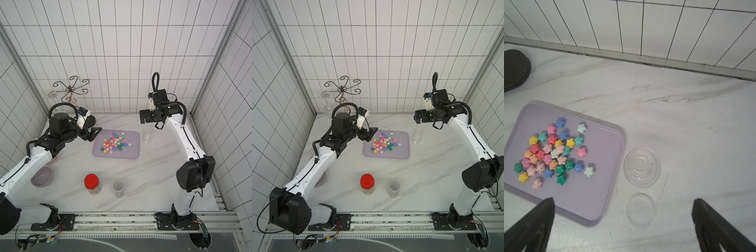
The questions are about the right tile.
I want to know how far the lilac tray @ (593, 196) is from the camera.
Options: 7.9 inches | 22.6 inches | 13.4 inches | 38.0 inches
13.4 inches
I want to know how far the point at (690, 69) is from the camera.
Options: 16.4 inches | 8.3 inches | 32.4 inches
16.4 inches
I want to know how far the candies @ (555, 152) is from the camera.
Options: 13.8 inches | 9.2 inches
13.8 inches
